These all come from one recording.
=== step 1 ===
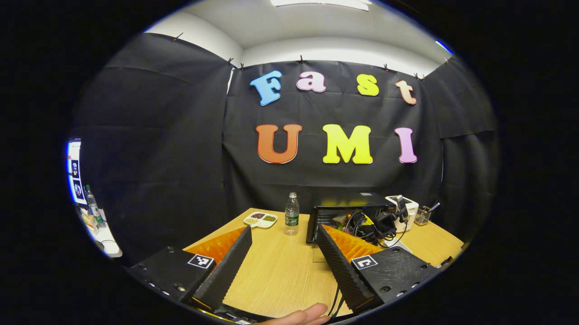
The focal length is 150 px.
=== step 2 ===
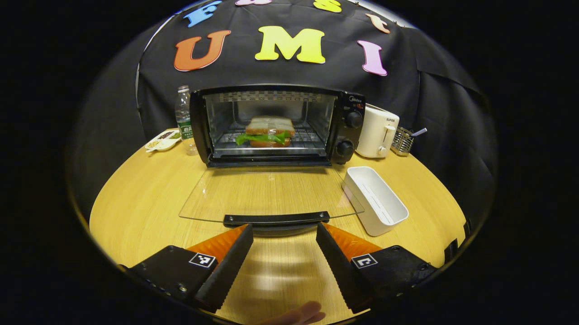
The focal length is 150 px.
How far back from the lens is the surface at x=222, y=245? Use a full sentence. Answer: The surface at x=222, y=245 lies at roughly 9.2 centimeters from the camera.
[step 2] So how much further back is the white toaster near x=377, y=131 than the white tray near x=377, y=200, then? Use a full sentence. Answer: Compared with the white tray near x=377, y=200, the white toaster near x=377, y=131 is farther from the lens by 8.0 centimeters.
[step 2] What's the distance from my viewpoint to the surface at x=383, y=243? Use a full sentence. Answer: The surface at x=383, y=243 lies at roughly 15.6 centimeters from the camera.
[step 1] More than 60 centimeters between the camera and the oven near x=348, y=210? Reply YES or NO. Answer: NO
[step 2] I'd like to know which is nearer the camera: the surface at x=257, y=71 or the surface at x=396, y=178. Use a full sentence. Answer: Of the surface at x=257, y=71 and the surface at x=396, y=178, the shallower in depth is the surface at x=396, y=178.
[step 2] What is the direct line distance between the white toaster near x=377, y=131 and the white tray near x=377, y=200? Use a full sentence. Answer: Measured in 3D, the distance from the white toaster near x=377, y=131 to the white tray near x=377, y=200 is 20.3 centimeters.
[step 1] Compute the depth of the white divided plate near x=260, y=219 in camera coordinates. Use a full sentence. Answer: In camera coordinates, the white divided plate near x=260, y=219 has a depth of 65.6 centimeters.
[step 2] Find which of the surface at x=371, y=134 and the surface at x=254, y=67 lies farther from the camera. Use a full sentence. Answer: Between the surface at x=371, y=134 and the surface at x=254, y=67, the greater distance from the camera belongs to the surface at x=254, y=67.
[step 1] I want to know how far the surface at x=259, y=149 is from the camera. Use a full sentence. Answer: Looking through the camera, the surface at x=259, y=149 is about 94.5 centimeters away.
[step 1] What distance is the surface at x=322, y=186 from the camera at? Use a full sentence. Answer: The surface at x=322, y=186 lies at roughly 87.0 centimeters from the camera.
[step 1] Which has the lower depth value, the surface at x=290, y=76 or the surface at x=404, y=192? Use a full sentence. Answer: Comparing the surface at x=290, y=76 and the surface at x=404, y=192, the smaller distance from the camera belongs to the surface at x=404, y=192.
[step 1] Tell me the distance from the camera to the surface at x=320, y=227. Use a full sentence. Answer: The estimated depth of the surface at x=320, y=227 from the camera is 13.4 centimeters.
